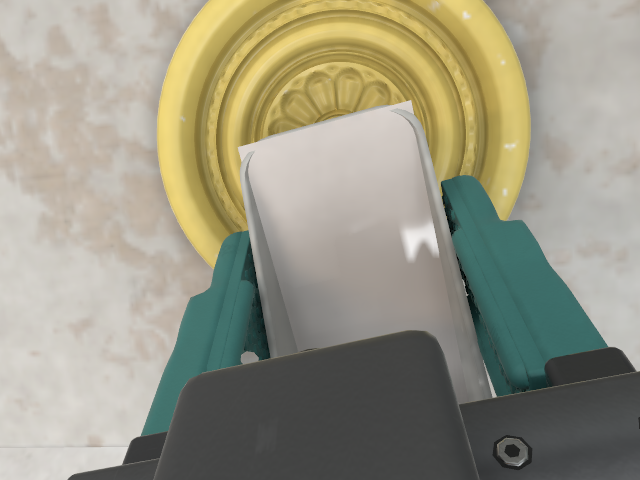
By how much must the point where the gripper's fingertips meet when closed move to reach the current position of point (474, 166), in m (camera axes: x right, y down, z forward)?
(0.049, -0.029, 0.035)

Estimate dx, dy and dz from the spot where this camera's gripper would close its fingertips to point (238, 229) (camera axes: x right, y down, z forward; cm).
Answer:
(-4.6, -0.5, 5.1)

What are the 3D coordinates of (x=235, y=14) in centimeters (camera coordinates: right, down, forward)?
(-3.2, -8.7, 18.9)

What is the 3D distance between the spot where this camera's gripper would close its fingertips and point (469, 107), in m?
0.078

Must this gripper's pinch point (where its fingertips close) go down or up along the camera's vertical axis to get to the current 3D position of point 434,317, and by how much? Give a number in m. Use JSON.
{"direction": "down", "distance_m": 0.022}

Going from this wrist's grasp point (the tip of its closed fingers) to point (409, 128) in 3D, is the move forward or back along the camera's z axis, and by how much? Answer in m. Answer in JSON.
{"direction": "back", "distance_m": 0.021}

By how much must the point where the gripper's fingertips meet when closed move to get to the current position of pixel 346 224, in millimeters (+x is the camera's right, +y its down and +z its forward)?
(-3, -5, -16)

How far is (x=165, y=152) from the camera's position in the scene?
0.644 feet

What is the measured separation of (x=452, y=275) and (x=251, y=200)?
2.35 inches

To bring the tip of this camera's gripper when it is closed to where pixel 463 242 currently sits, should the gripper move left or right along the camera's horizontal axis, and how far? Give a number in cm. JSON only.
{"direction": "right", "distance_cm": 2.4}

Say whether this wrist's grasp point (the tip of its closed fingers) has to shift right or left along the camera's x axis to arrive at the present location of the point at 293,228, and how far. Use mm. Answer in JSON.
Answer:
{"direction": "left", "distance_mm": 19}

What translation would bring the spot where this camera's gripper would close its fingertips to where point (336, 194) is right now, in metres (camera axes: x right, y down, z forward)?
(-0.006, -0.014, -0.017)

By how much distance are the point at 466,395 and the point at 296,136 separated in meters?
0.089

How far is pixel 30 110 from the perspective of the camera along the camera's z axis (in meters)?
0.232

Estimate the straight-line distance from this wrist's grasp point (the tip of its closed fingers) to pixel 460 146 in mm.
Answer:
69

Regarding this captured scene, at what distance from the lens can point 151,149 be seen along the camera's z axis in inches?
8.90

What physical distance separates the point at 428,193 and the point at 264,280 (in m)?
0.051

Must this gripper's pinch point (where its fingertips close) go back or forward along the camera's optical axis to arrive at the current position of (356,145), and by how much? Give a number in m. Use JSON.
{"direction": "back", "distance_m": 0.019}

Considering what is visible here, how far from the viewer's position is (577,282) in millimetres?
208

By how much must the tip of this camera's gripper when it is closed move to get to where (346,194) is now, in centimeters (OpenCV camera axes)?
(-0.3, -1.3, -1.7)
